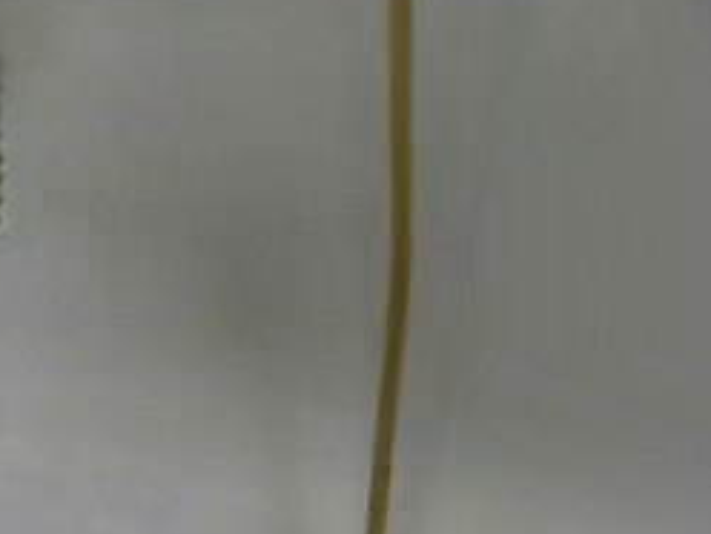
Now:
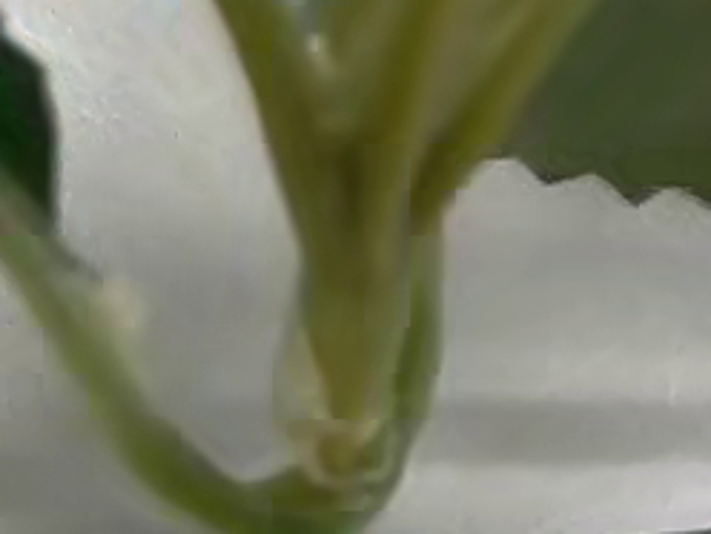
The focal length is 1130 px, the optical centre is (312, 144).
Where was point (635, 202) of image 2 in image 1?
out of view
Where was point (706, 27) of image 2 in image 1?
out of view
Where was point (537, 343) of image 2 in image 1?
out of view
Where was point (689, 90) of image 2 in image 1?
out of view
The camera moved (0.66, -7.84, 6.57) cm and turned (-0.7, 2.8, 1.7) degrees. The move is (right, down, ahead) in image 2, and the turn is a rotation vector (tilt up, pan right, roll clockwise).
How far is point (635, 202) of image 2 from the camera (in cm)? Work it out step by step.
Same point in image 1: out of view, so can't triangulate
Estimated depth ≈ 9.9 cm
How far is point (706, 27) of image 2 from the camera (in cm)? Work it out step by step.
Same point in image 1: out of view, so can't triangulate
Estimated depth ≈ 9.3 cm
